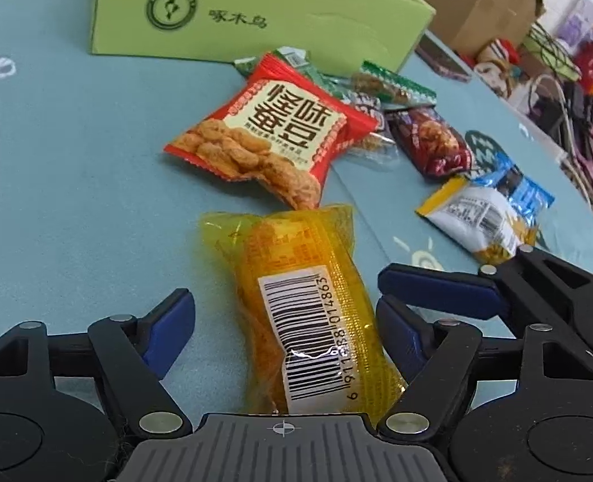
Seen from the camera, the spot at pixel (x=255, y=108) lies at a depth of 22 cm.
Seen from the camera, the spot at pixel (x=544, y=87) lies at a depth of 75 cm.
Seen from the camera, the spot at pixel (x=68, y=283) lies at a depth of 15 cm.
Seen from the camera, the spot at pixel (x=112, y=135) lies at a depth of 20 cm.
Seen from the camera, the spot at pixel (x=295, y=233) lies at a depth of 16 cm.
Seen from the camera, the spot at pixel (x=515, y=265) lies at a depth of 17 cm.
